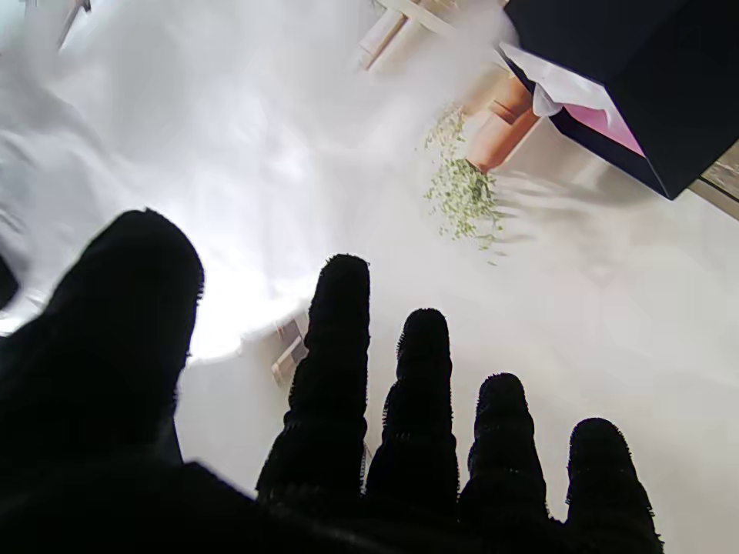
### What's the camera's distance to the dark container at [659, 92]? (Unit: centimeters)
21.7

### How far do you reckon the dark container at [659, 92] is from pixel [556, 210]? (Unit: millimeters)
418

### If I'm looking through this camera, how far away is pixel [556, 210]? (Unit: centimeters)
61.6

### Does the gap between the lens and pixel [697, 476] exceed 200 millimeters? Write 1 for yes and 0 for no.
1

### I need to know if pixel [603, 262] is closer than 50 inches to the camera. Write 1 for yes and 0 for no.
1

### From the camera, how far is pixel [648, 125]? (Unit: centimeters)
23.1

